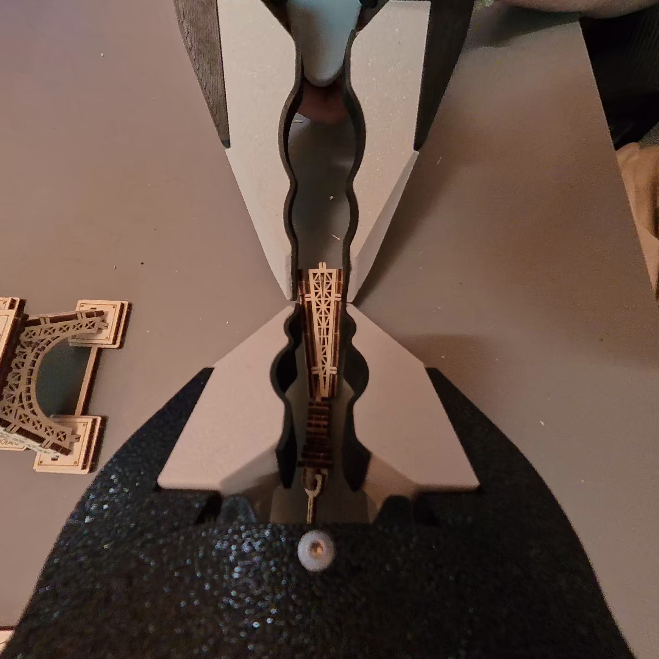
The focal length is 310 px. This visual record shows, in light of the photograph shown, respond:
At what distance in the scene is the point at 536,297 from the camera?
0.161m

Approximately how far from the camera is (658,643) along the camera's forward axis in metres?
0.117

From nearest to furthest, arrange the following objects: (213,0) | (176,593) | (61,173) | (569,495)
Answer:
(176,593), (213,0), (569,495), (61,173)

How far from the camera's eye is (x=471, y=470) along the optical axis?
0.067 metres

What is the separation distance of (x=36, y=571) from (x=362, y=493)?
5.68 inches

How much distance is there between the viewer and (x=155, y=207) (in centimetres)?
17.8

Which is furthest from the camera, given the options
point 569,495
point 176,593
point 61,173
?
point 61,173

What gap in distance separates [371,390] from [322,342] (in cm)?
5.5

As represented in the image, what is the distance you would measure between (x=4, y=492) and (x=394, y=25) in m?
0.244

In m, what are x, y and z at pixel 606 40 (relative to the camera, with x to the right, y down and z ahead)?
(0.207, -0.216, 0.246)

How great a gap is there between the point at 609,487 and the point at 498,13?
0.298m

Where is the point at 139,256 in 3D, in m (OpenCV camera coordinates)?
(-0.106, -0.040, 0.168)

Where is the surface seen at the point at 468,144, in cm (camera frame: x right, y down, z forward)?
(8.2, -11.0, 19.0)

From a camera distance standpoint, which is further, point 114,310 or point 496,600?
point 114,310

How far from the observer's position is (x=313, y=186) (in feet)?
0.597

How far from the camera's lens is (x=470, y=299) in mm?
161

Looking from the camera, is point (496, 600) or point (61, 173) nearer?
point (496, 600)

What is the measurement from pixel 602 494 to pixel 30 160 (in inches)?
14.02

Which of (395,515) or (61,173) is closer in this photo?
(395,515)

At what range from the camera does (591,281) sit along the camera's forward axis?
0.163m

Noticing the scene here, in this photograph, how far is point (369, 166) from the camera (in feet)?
0.388

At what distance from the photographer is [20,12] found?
0.749ft

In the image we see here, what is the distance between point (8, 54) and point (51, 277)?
7.37 inches
